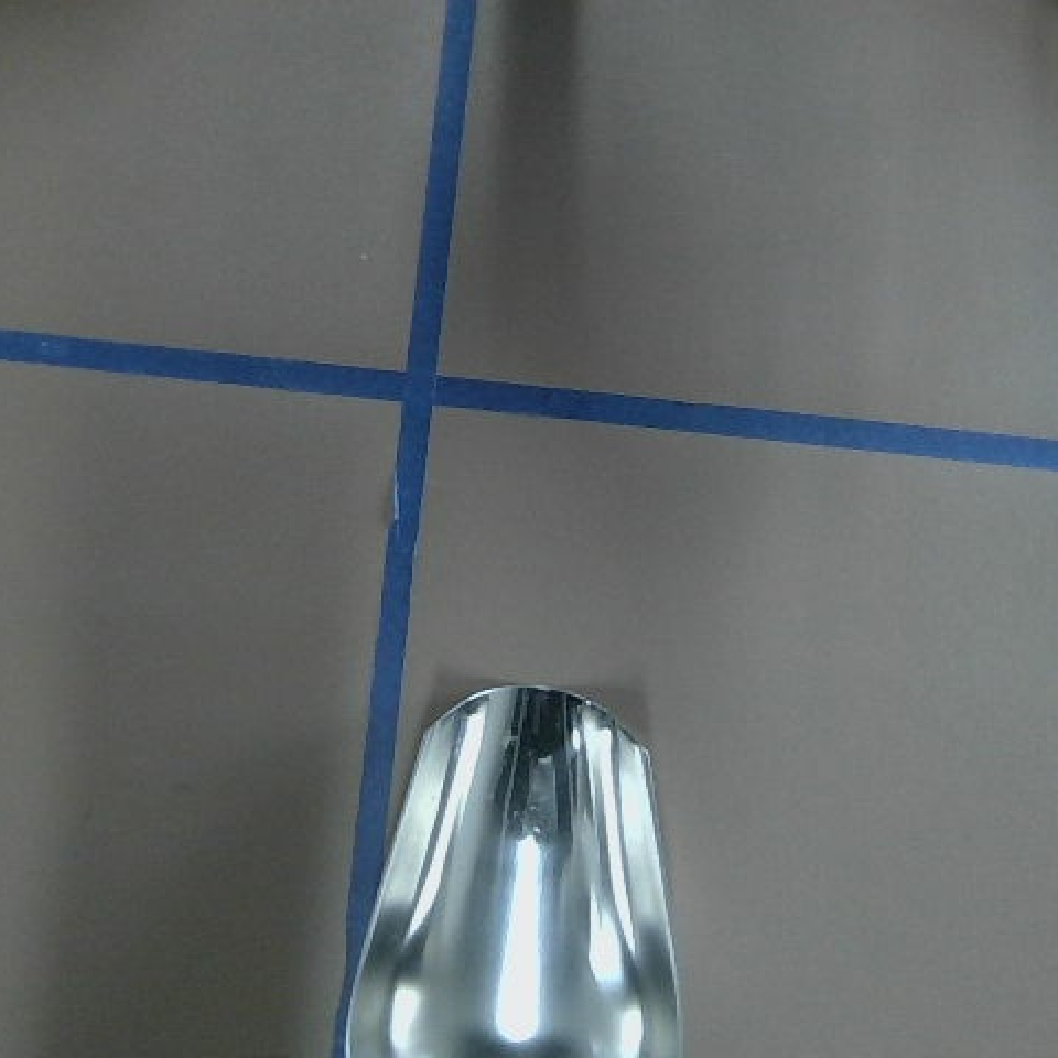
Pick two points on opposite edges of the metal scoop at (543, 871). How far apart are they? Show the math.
True span ≈ 8.9 cm
Edges: (384, 871), (664, 871)
Apparent span = 664 - 384 = 280 px
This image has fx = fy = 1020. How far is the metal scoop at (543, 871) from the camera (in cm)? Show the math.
Depth = focal length × true span / apparent span = 1020 × 8.9 / 280 = 32.4 cm
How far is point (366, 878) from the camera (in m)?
0.337
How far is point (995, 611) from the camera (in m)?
0.343
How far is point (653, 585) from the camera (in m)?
0.340
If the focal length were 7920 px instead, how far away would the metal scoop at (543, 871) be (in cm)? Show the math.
Depth = focal length × true span / apparent span = 7920 × 8.9 / 280 = 251.7 cm
